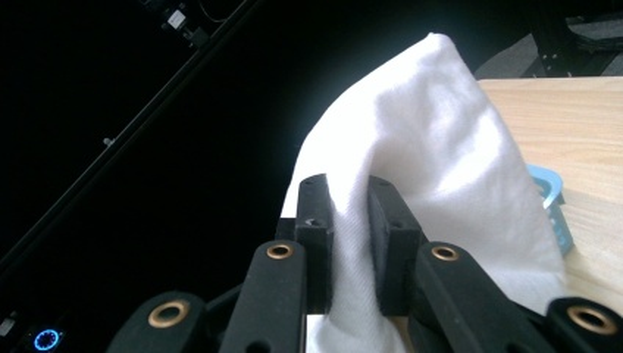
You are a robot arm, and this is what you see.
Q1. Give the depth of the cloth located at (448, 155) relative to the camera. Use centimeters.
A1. 11.9 cm

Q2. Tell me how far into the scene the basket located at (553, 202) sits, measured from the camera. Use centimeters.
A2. 24.3 cm

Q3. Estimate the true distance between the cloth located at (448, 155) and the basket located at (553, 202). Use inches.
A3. 7.3 in

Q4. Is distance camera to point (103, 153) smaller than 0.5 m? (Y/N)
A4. N

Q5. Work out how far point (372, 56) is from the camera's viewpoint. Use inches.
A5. 40.6 in

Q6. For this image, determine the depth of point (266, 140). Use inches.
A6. 38.3 in

